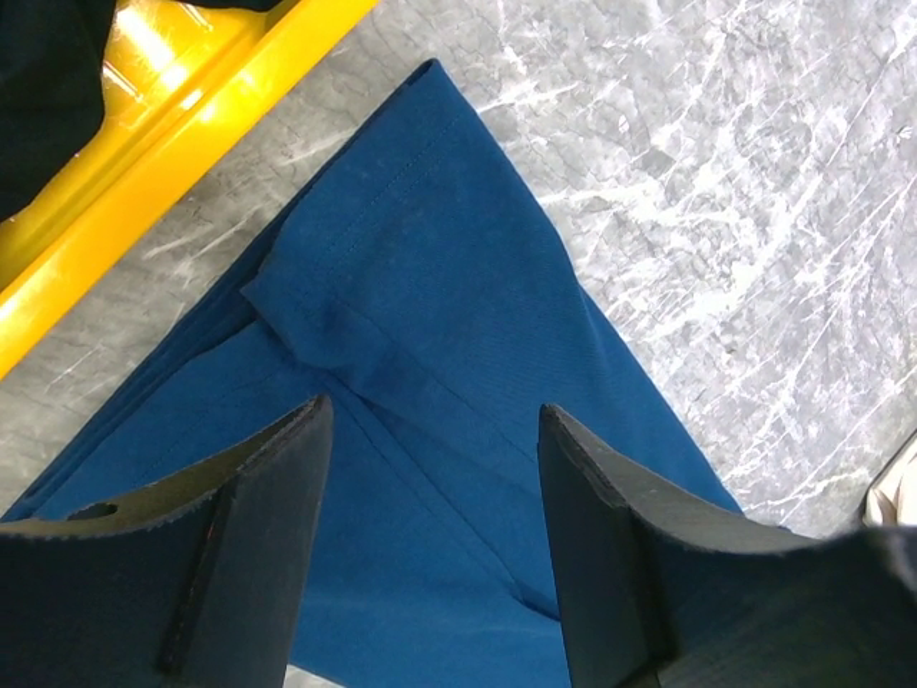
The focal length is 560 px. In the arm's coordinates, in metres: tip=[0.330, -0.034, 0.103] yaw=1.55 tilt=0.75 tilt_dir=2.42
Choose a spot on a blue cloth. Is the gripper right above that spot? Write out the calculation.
Blue cloth: at (411, 293)
Going straight down, the gripper lands at: (335, 335)
Error right in the image ~ 0.034 m
Error up in the image ~ 0.012 m
Image right, in the arm's axes = (cos(yaw), sin(yaw)) = (cos(1.55), sin(1.55)) = (0.021, 1.000)
Image up, in the arm's axes = (-sin(yaw), cos(yaw)) = (-1.000, 0.021)
Move = error right * image right + error up * image up = 0.034 * (0.021, 1.000) + 0.012 * (-1.000, 0.021) = (-0.011, 0.034) m
Goal = tip + move = (0.330, -0.034) + (-0.011, 0.034) = (0.319, 0.000) m
Distance to move = sqrt((-0.011)**2 + 0.034**2) = 0.036 m
Lined up (within 0.02 m)? 0.036 >= 0.02, so no
